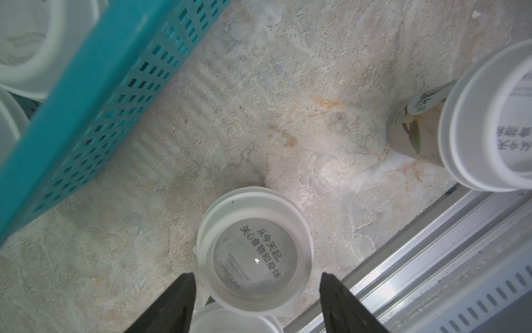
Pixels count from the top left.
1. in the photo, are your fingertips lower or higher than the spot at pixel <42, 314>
The fingertips are higher in the photo.
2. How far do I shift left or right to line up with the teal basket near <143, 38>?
Probably 45 mm left.
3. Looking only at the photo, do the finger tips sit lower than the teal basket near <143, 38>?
Yes.
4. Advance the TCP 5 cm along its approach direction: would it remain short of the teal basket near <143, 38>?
No
